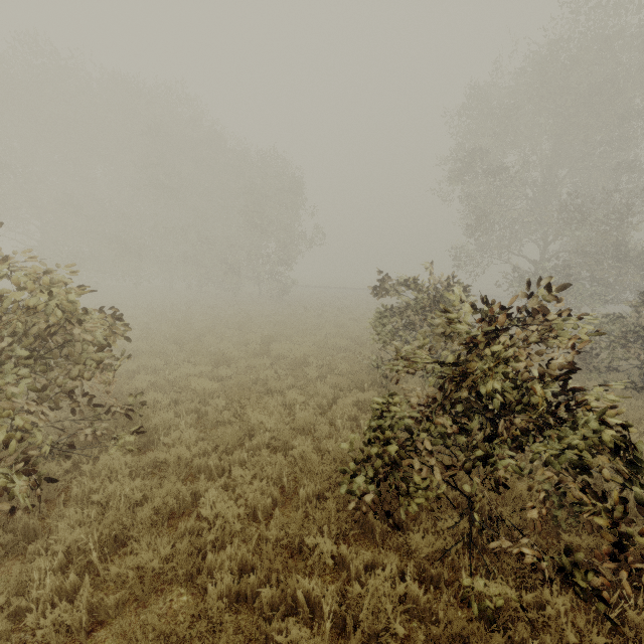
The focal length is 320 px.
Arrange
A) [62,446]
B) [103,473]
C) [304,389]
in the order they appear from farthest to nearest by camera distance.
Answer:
[304,389], [62,446], [103,473]

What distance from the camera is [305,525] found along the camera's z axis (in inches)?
164

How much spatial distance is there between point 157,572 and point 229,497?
161cm

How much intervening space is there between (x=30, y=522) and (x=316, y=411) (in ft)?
16.7

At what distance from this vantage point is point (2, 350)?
4.06 m

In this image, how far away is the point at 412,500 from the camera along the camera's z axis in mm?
4418

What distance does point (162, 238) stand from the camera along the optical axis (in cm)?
2800

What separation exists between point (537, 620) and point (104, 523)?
510cm

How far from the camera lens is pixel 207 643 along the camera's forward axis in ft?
9.17

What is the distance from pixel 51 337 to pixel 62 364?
516mm

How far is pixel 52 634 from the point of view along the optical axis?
287 centimetres

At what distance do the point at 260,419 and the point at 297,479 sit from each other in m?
1.40

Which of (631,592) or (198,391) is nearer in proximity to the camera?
(631,592)

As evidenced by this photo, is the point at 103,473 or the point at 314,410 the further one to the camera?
the point at 314,410

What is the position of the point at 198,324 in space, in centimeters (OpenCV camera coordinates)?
(-613, 13, 1602)

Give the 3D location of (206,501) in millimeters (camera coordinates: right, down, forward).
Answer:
(-1641, 2558, 4586)

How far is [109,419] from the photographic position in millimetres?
6000

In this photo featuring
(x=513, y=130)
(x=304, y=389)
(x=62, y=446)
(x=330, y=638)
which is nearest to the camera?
(x=330, y=638)

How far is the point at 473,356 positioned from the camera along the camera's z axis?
3.86 metres

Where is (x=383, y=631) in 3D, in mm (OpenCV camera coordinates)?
(628, 3140, 3268)

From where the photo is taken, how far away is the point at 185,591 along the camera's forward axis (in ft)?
11.9

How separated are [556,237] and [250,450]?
2056 cm
